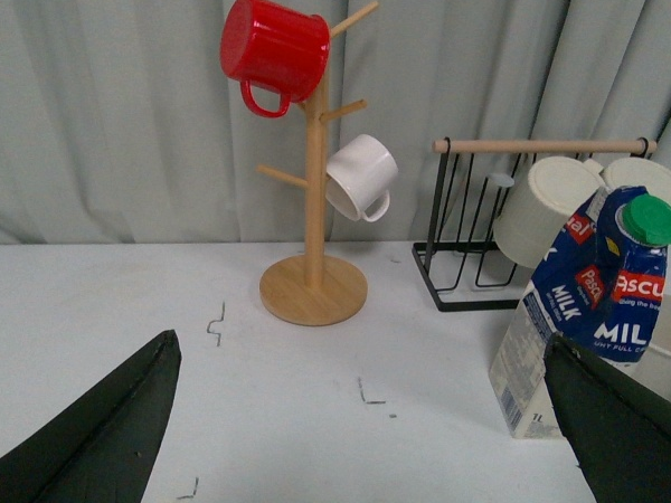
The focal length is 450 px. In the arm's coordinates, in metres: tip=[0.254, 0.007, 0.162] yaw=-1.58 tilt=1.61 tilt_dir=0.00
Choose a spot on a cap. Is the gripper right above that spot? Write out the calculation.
Cap: pixel (646, 212)
Spot straight below the gripper: below the picture
Gap right in the picture: about 0.196 m
Gap up in the picture: about 0.168 m
Picture right, in the arm's axes = (cos(yaw), sin(yaw)) = (cos(-1.58), sin(-1.58)) = (-0.009, -1.000)
Picture up, in the arm's axes = (-sin(yaw), cos(yaw)) = (1.000, -0.009)
Move = gap right * picture right + gap up * picture up = 0.196 * (-0.009, -1.000) + 0.168 * (1.000, -0.009) = (0.166, -0.198) m
Target = tip + move = (0.254, 0.007) + (0.166, -0.198) = (0.420, -0.191) m
Length of the move = sqrt(0.166^2 + (-0.198)^2) = 0.258 m
Lined up (within 0.02 m)? 0.258 >= 0.02, so no
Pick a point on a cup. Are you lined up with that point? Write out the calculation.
Cup: pixel (274, 49)
Spot straight below the gripper: below the picture
Gap right in the picture: about -0.040 m
Gap up in the picture: about 0.291 m
Picture right, in the arm's axes = (cos(yaw), sin(yaw)) = (cos(-1.58), sin(-1.58)) = (-0.009, -1.000)
Picture up, in the arm's axes = (-sin(yaw), cos(yaw)) = (1.000, -0.009)
Move = gap right * picture right + gap up * picture up = -0.040 * (-0.009, -1.000) + 0.291 * (1.000, -0.009) = (0.291, 0.037) m
Target = tip + move = (0.254, 0.007) + (0.291, 0.037) = (0.545, 0.044) m
Length of the move = sqrt(0.291^2 + 0.037^2) = 0.293 m
Lined up (within 0.02 m)? 0.293 >= 0.02, so no
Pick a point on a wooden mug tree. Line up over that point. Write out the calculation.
Wooden mug tree: pixel (314, 287)
Spot straight below the gripper: below the picture
Gap right in the picture: about 0.001 m
Gap up in the picture: about 0.353 m
Picture right, in the arm's axes = (cos(yaw), sin(yaw)) = (cos(-1.58), sin(-1.58)) = (-0.009, -1.000)
Picture up, in the arm's axes = (-sin(yaw), cos(yaw)) = (1.000, -0.009)
Move = gap right * picture right + gap up * picture up = 0.001 * (-0.009, -1.000) + 0.353 * (1.000, -0.009) = (0.353, -0.004) m
Target = tip + move = (0.254, 0.007) + (0.353, -0.004) = (0.607, 0.003) m
Length of the move = sqrt(0.353^2 + (-0.004)^2) = 0.353 m
Lined up before the move (within 0.02 m)? 0.353 >= 0.02, so no
